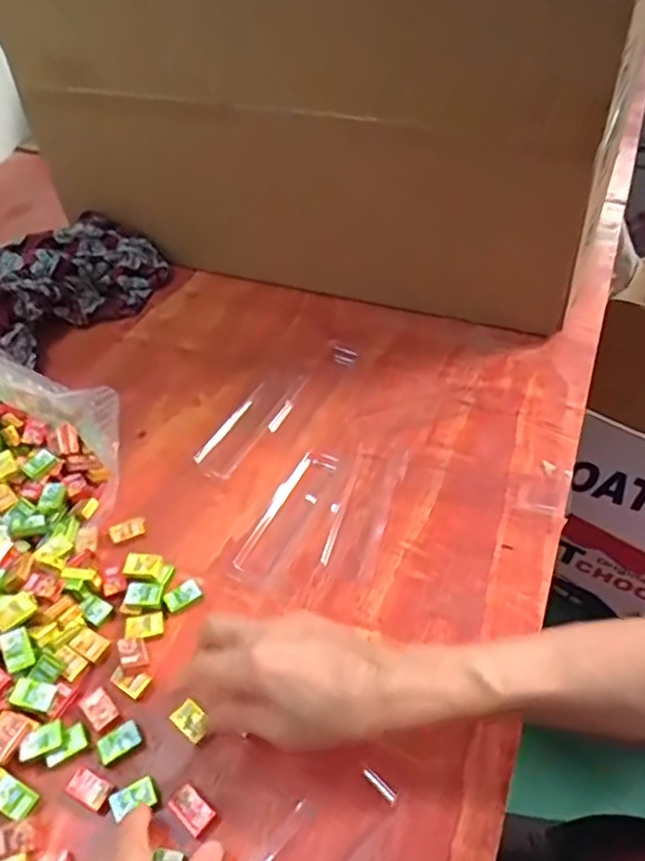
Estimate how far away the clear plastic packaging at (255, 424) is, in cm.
57.6
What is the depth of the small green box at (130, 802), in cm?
37.7
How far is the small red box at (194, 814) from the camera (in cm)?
37.2
